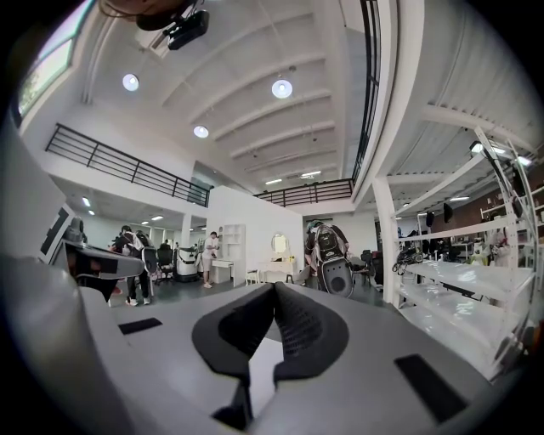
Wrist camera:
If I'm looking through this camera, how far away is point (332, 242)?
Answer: 1.52 meters.
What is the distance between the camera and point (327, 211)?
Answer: 5.36 meters.
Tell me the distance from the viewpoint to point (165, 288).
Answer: 2.62 meters.
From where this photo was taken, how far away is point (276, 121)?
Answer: 5.14 meters.
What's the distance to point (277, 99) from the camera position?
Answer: 4.09 meters.
